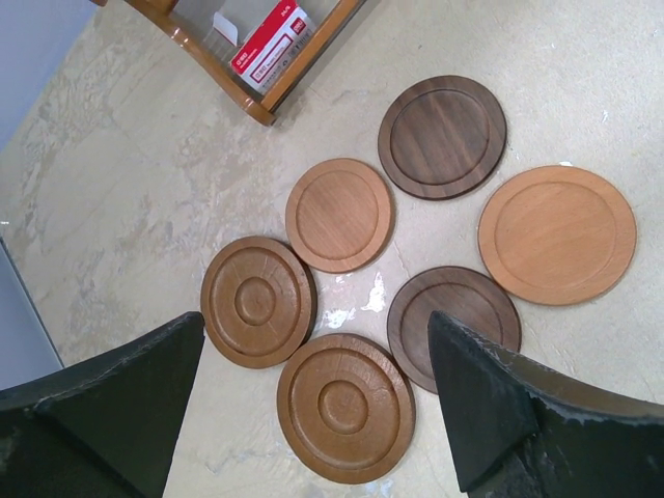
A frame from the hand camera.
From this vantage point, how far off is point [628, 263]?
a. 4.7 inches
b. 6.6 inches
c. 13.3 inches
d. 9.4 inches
d.
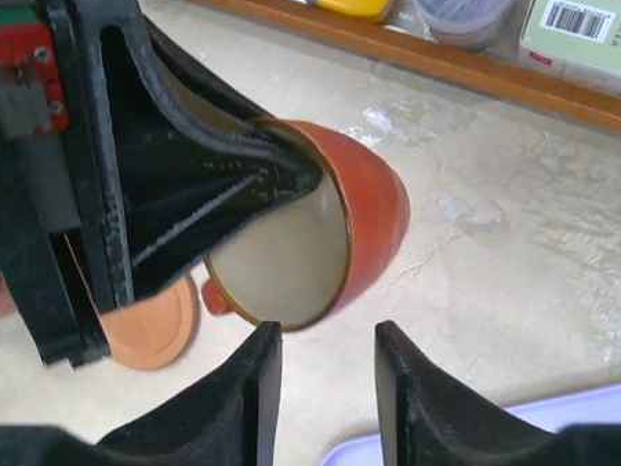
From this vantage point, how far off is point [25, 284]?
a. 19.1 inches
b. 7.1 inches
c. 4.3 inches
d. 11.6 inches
c.
